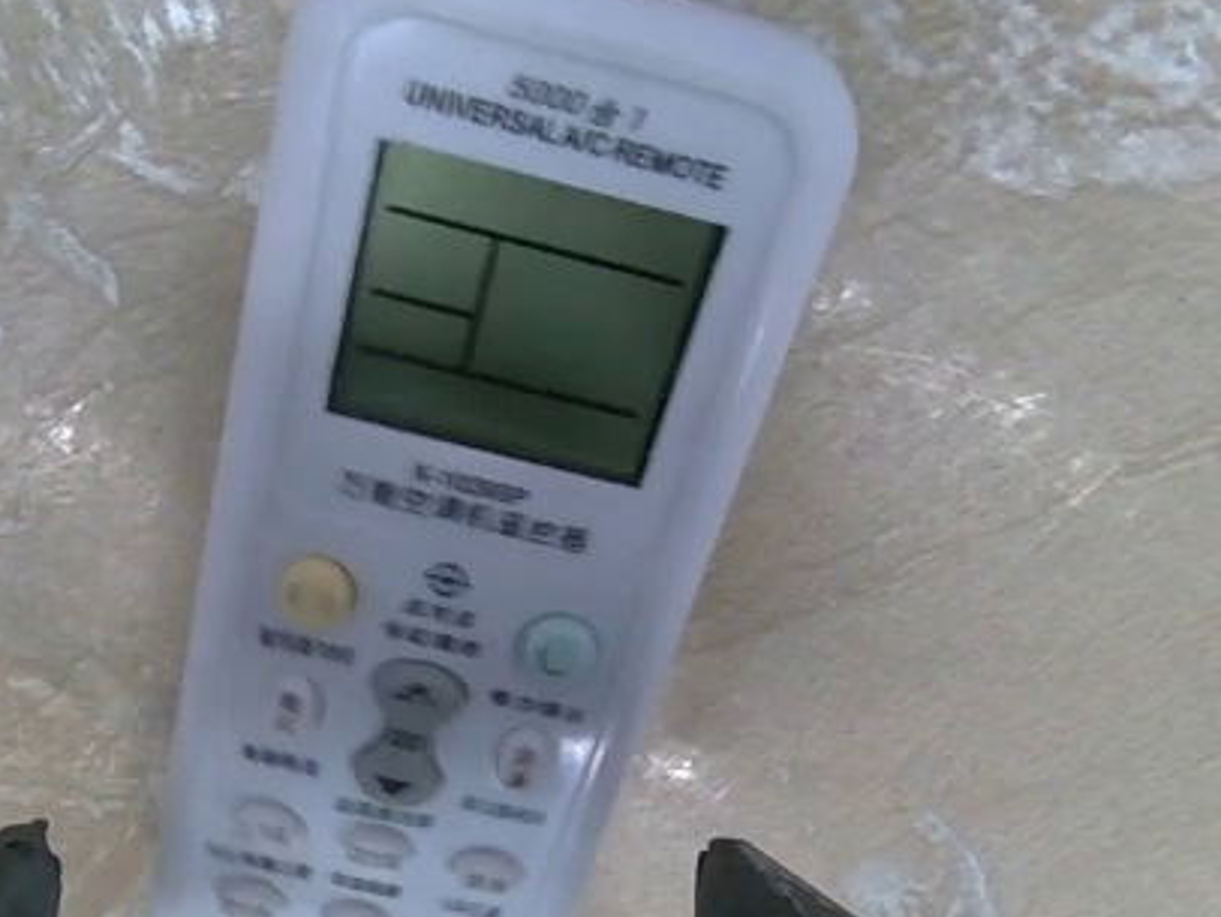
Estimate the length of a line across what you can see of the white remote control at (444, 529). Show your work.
Actual size ≈ 4.8 cm
Opposite edges: (220, 471), (694, 595)
Size in the image = √((694 − 220)² + (595 − 471)²) = 490 px
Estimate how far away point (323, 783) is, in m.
0.141
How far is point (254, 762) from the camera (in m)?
0.140
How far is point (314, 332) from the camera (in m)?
0.116
